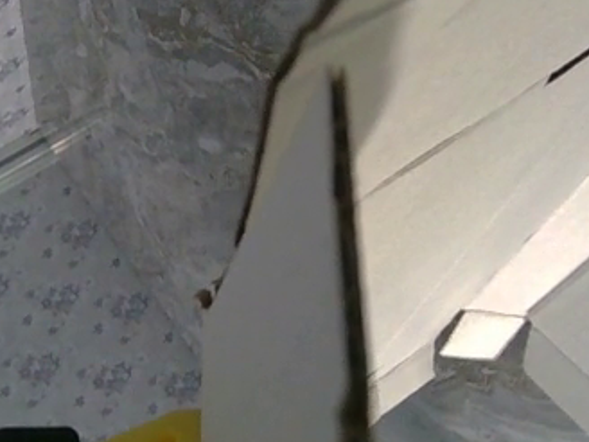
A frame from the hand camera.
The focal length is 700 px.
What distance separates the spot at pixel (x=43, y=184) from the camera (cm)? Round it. 89
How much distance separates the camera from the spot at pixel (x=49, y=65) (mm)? 662
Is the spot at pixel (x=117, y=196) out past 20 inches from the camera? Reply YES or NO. YES.
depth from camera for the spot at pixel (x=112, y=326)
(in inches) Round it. 34
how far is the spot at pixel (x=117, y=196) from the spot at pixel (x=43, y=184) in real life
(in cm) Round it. 21
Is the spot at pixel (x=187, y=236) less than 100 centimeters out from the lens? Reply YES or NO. YES.
